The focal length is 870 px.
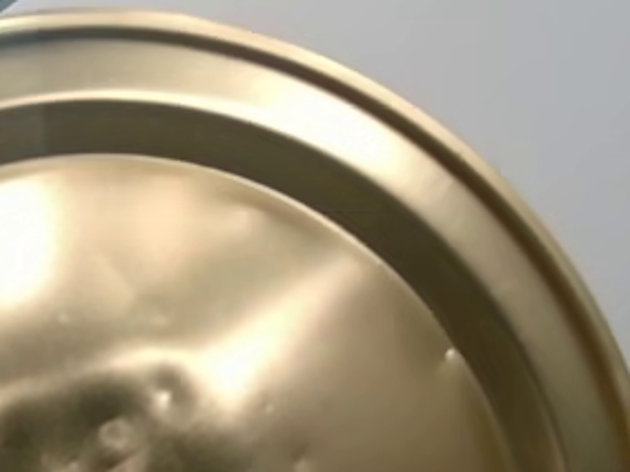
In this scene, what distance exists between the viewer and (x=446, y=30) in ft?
1.342

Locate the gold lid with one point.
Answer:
[94, 379]

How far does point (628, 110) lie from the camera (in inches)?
15.60

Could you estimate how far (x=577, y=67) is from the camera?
1.314ft

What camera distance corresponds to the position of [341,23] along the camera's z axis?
408 millimetres

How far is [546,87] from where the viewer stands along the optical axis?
0.400m

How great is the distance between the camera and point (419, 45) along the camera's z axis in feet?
1.340
